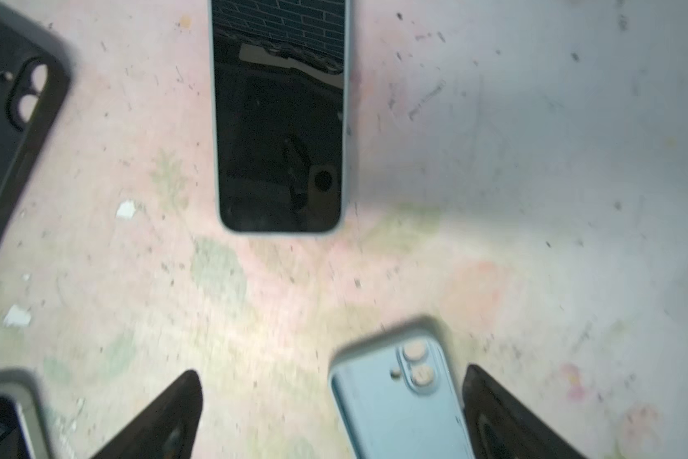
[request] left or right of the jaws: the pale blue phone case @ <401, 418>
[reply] right
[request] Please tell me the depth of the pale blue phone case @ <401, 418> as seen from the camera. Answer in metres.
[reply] 0.189
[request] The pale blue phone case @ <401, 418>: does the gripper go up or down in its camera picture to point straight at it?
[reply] down
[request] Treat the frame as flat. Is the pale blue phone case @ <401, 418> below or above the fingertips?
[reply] below
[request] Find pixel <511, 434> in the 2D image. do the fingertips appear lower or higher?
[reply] higher
